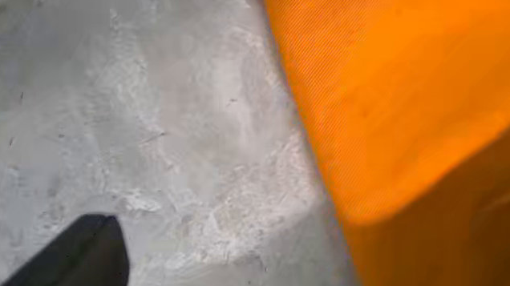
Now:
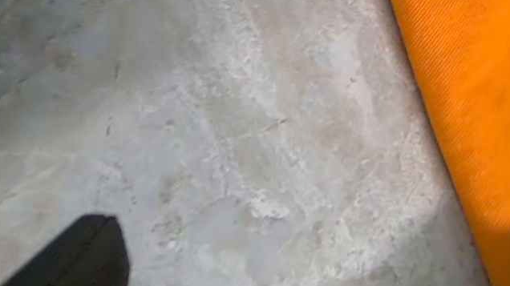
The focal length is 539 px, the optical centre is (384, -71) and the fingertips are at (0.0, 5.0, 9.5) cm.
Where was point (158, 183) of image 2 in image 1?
[47, 181]
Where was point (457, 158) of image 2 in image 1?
[323, 162]
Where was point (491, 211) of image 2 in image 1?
[349, 207]
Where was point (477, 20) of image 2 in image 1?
[345, 42]
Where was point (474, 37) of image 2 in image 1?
[340, 56]
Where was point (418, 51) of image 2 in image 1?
[291, 72]
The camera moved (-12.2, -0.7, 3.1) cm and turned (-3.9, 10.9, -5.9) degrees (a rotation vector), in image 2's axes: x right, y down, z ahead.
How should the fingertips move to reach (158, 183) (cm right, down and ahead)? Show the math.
Match in image 1: (47, 181)
Lens distortion: small
With the camera's turn undone = (47, 181) rotated by (3.9, -10.9, 5.9) degrees = (-131, 128)
Shift in x = -131 - 158 = -289 px
Pixels from centre = -131 - 384 = -515 px
Depth = (focal length * move right - pixels from centre * move ahead) / shift = (539 * (-12.2) - (-515) * 3.1) / (-289) = (-6575.8 - (-1596.5)) / (-289) = -4979.3 / (-289) = 17.2 cm
Right of the camera: about -7.2 cm
Down from the camera: about 7.6 cm
Offset = (right, down, depth) - fingertips = (-7.2, 7.6, 17.2) - (0.0, 5.0, 9.5) = (-7.2, 2.6, 7.7) cm
Between the fingers? no
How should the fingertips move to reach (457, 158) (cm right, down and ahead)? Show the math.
Match in image 1: (323, 162)
Lens distortion: small
With the camera's turn undone = (323, 162) rotated by (3.9, -10.9, 5.9) degrees = (196, 116)
Shift in x = 196 - 457 = -261 px
Pixels from centre = 196 - 384 = -188 px
Depth = (focal length * move right - pixels from centre * move ahead) / shift = (539 * (-12.2) - (-188) * 3.1) / (-261) = (-6575.8 - (-582.8)) / (-261) = -5993 / (-261) = 23.0 cm
Right of the camera: about 3.1 cm
Down from the camera: about 9.2 cm
Offset = (right, down, depth) - fingertips = (3.1, 9.2, 23.0) - (0.0, 5.0, 9.5) = (3.1, 4.2, 13.5) cm
Between the fingers? no
